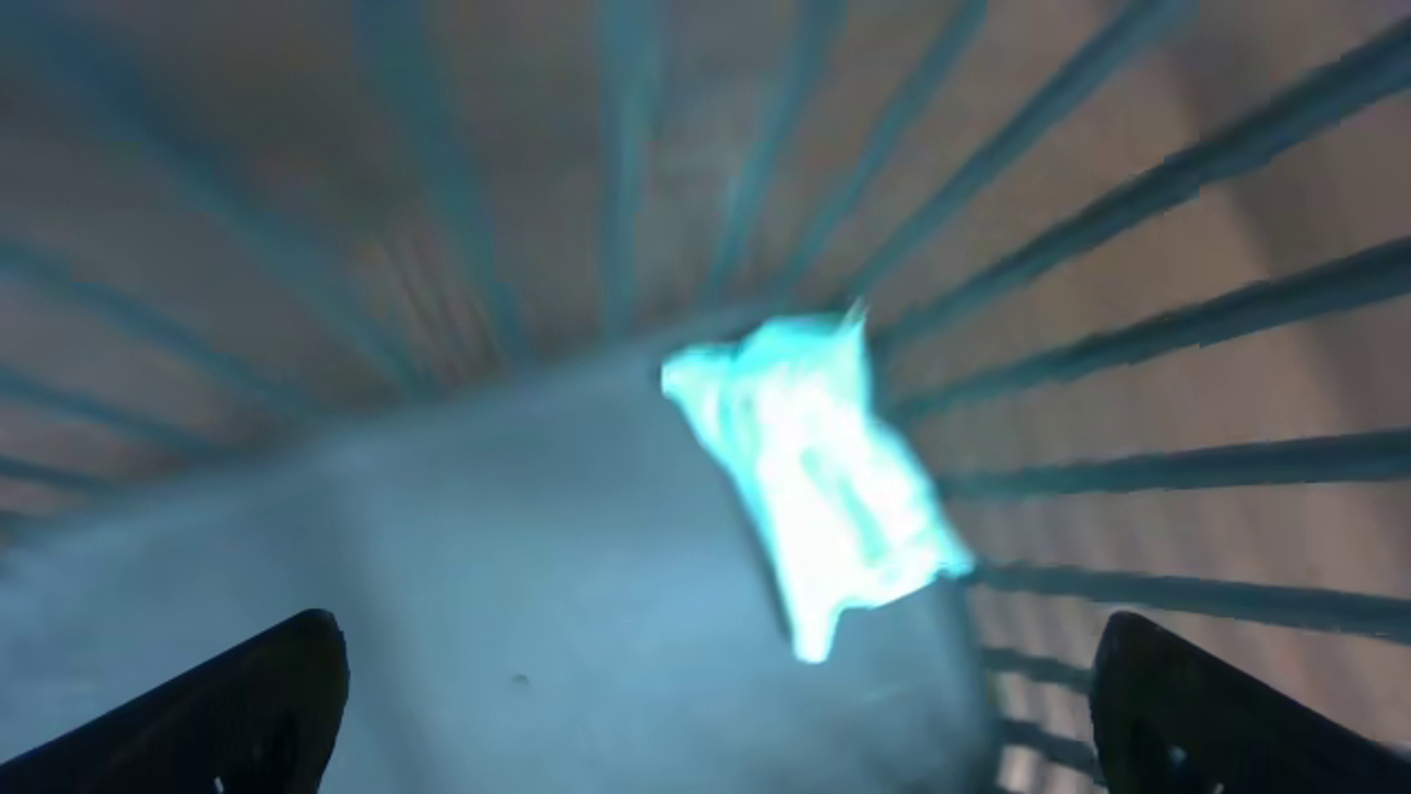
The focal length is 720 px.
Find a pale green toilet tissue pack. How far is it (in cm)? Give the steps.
Pixel: (772, 393)
Edge pixels: (752, 333), (887, 601)
Span in pixels = √((887 - 752)² + (601 - 333)²) = 300 px
Real span ≈ 11.6 cm
Distance = focal length · real span / span in pixels = 720 · 11.6 / 300 = 27.8 cm
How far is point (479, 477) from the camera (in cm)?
27.5
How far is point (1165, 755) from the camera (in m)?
0.07
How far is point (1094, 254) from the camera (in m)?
0.18
